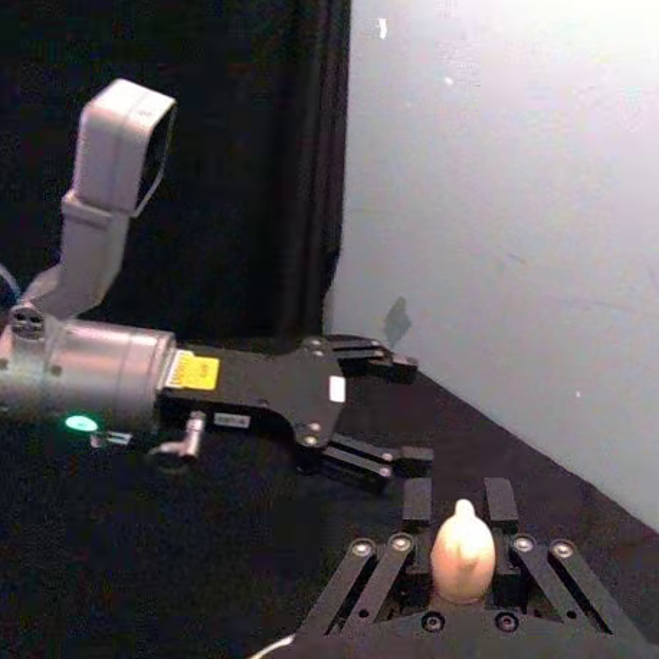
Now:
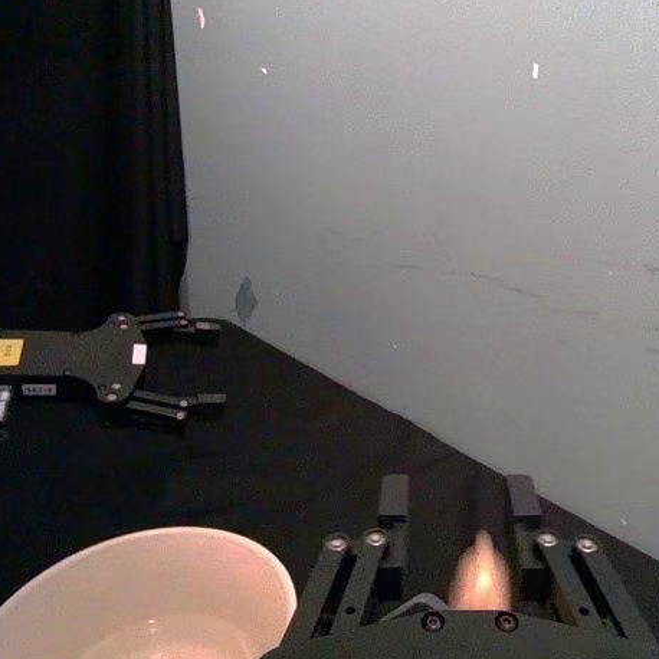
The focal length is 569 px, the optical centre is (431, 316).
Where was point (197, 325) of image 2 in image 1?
[393, 359]
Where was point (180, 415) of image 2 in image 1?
[384, 470]
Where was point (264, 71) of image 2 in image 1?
[448, 80]
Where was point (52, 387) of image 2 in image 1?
[245, 419]
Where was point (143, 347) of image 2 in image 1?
[340, 381]
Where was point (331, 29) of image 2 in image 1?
[538, 33]
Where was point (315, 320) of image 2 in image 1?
[479, 351]
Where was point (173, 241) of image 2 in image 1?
[326, 251]
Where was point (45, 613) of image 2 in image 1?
out of view
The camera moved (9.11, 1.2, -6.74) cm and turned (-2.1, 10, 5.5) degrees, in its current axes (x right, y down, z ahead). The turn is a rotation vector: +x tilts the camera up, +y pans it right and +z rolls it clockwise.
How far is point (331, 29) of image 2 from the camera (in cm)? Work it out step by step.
In image 1: (538, 33)
Lens distortion: small
Corrected for the turn = (538, 33) rotated by (2.1, -10, -5.5) degrees = (410, 6)
Parallax in x = 410 - 331 = 79 px
Pixels from centre = 410 - 431 = -21 px
Depth = (focal length * move right - pixels from centre * move ahead) / parallax = (569 * 9.11 - (-21) * (-6.74)) / 79 = (5183.59 - 141.54) / 79 = 5042.05 / 79 = 63.8 cm
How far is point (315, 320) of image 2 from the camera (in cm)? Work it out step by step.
In image 1: (479, 351)
Lens distortion: small
Corrected for the turn = (479, 351) rotated by (2.1, -10, -5.5) degrees = (382, 330)
Parallax in x = 382 - 315 = 67 px
Pixels from centre = 382 - 431 = -49 px
Depth = (focal length * move right - pixels from centre * move ahead) / parallax = (569 * 9.11 - (-49) * (-6.74)) / 67 = (5183.59 - 330.26) / 67 = 4853.33 / 67 = 72.4 cm
